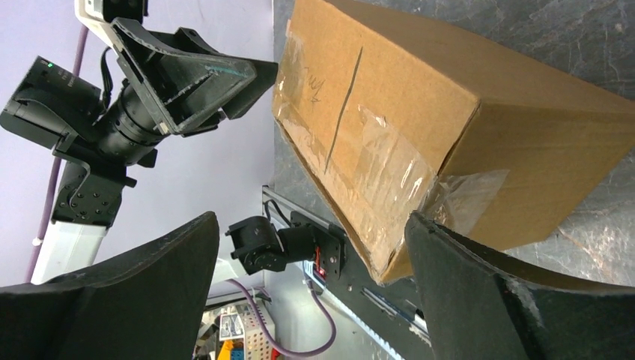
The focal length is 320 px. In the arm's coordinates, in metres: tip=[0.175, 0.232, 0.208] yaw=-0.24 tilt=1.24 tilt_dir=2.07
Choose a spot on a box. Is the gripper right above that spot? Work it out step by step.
Box: at (437, 127)
Going straight down, the gripper lands at: (386, 209)
Error right in the picture ≈ 0.032 m
Error up in the picture ≈ 0.040 m
Picture right, in the arm's axes = (cos(yaw), sin(yaw)) = (cos(-0.24), sin(-0.24)) = (0.971, -0.238)
Picture up, in the arm's axes = (-sin(yaw), cos(yaw)) = (0.238, 0.971)
Move = error right · picture right + error up · picture up = 0.032 · (0.971, -0.238) + 0.040 · (0.238, 0.971) = (0.041, 0.031) m
Goal = tip + move = (0.175, 0.232) + (0.041, 0.031) = (0.216, 0.263) m
Length of the move = √(0.041² + 0.031²) = 0.051 m
Lined up (within 0.02 m)? 0.051 ≥ 0.02, so no
